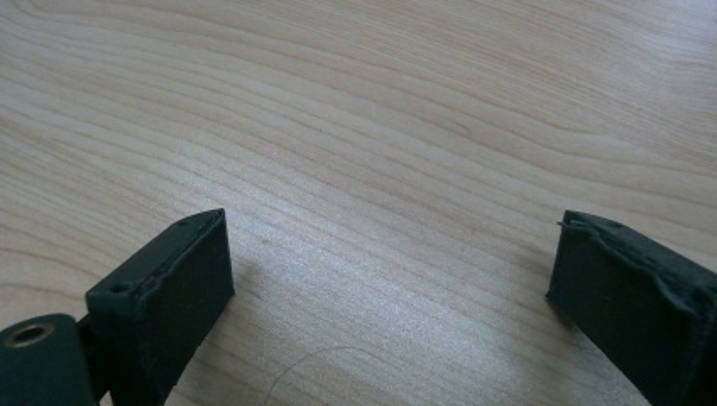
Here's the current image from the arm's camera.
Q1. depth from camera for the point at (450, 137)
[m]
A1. Close to 0.121 meters.

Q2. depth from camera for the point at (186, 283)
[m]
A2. Close to 0.068 meters.

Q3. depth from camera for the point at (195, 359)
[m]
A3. Close to 0.091 meters.

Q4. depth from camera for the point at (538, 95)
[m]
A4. Close to 0.130 meters.

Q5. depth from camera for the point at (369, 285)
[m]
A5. Close to 0.099 meters.

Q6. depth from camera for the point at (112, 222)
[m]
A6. Close to 0.108 meters.

